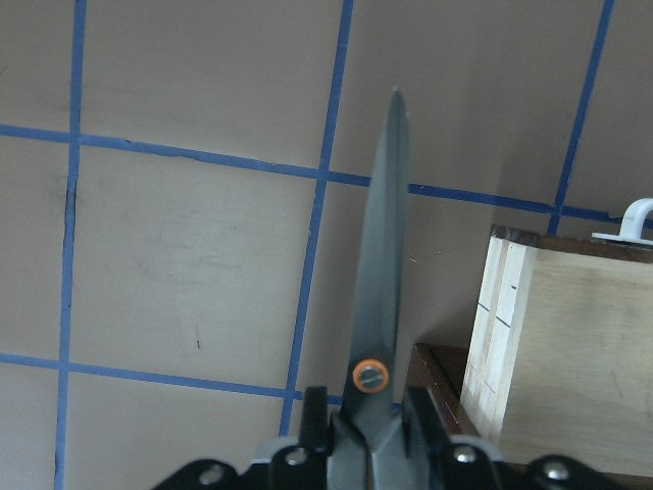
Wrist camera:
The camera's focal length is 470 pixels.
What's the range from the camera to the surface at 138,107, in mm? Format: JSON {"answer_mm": 452}
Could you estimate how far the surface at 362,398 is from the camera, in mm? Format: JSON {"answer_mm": 149}
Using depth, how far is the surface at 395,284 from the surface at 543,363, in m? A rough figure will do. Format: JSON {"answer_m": 0.30}
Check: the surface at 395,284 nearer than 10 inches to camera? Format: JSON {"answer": true}
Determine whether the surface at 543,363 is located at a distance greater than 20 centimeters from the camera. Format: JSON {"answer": true}
